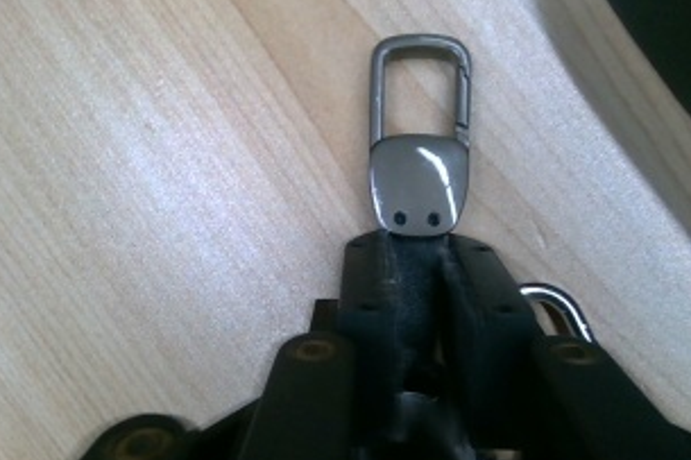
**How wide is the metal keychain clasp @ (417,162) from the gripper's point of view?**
I'd estimate 2.1 centimetres.

